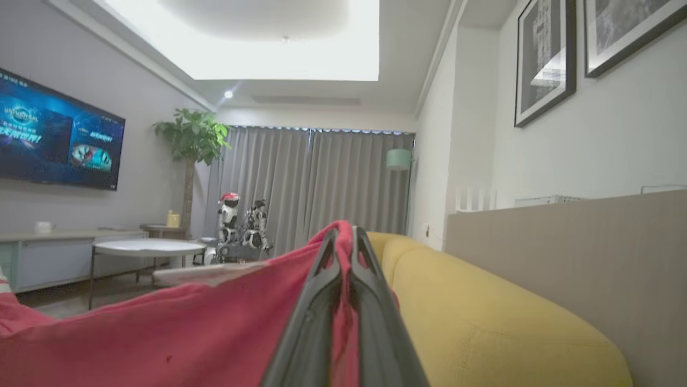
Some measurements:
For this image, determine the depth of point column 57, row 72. It's about 195.4cm away.
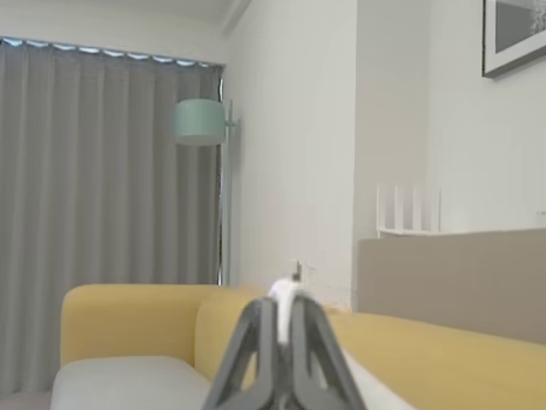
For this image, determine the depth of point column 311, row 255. It's about 221.5cm away.
